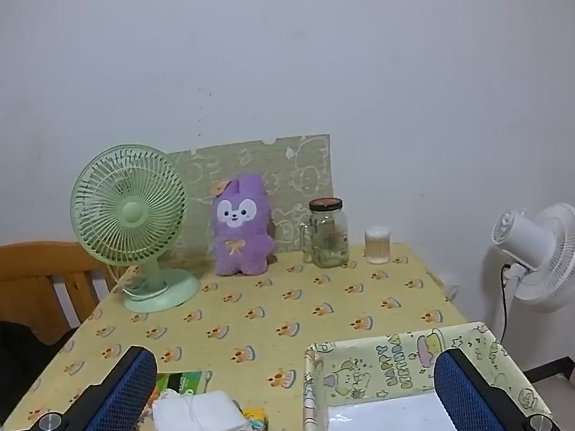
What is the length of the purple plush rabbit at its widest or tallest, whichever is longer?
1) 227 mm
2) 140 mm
1)
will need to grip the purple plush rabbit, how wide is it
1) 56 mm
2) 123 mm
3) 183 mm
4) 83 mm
2)
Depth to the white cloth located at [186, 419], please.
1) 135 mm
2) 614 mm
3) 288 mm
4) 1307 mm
3)
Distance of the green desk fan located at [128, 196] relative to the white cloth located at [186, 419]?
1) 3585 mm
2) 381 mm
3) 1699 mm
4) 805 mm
2)
